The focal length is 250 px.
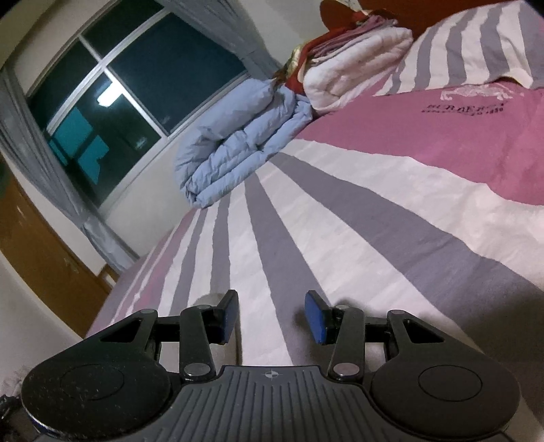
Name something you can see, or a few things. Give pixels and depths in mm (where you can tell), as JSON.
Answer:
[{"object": "striped pillow", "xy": [476, 44]}, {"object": "bed cover", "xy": [340, 238], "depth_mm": 234}, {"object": "folded light-blue duvet", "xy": [238, 142], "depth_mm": 784}, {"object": "pants", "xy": [207, 301]}, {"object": "window", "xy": [136, 85]}]

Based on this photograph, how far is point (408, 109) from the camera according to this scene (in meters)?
0.356

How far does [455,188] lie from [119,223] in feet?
6.403

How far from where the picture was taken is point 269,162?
71.9 centimetres

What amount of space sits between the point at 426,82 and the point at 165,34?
1.843 m

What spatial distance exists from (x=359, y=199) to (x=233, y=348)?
197 mm

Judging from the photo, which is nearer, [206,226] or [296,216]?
[296,216]

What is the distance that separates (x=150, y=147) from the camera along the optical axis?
1.565 metres

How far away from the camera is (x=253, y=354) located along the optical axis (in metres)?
0.197

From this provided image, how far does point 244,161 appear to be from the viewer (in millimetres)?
801

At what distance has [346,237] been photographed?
8.95 inches

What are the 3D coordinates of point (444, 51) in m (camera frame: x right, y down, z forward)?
(0.344, -0.369, 0.310)

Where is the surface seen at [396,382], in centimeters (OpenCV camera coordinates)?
(3.0, 3.5, 4.8)

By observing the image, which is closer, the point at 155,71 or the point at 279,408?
the point at 279,408

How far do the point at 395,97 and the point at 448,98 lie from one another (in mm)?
178

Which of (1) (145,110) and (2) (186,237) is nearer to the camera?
(2) (186,237)

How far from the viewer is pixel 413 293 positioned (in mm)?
140

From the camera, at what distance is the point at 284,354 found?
176 millimetres
